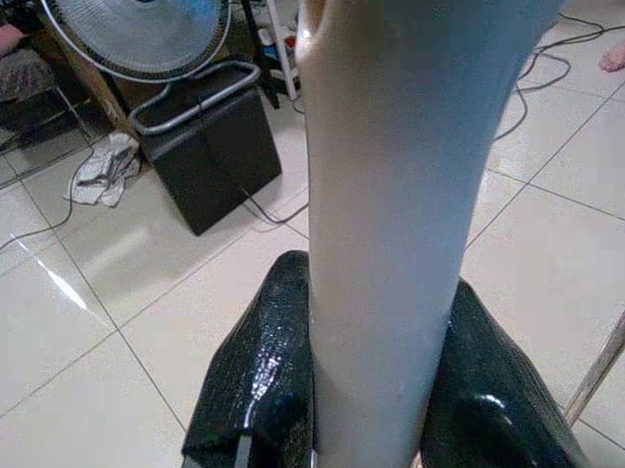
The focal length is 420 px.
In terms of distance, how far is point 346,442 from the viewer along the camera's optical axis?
69 millimetres

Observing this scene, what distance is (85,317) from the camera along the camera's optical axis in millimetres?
1085

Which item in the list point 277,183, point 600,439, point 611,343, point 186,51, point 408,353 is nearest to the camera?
point 408,353

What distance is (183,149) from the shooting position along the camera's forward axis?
1065 mm

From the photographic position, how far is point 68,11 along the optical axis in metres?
0.938

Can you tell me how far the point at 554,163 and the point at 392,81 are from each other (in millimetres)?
1282

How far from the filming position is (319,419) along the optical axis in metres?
0.069

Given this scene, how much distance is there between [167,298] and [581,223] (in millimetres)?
1043

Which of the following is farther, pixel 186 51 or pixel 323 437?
pixel 186 51

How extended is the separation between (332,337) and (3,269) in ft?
5.053

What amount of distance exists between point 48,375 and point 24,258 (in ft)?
1.572

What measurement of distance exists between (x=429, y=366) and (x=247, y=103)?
1168mm

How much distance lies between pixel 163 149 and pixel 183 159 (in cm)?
5.7

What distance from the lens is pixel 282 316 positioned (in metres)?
0.061

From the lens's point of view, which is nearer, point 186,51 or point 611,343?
point 611,343

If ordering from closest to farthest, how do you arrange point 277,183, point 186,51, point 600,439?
point 600,439 < point 186,51 < point 277,183

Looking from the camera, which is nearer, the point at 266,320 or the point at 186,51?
the point at 266,320

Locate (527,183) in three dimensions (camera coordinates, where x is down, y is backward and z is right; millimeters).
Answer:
(-135, -1105, 579)

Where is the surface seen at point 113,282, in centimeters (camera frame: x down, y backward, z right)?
(13.3, -115.0, -54.5)

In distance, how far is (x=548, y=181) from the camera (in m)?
1.095

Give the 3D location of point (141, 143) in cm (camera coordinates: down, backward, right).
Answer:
(-23.3, -108.7, -44.1)

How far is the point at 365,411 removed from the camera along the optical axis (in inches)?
2.52

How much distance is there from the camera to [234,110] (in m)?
1.127
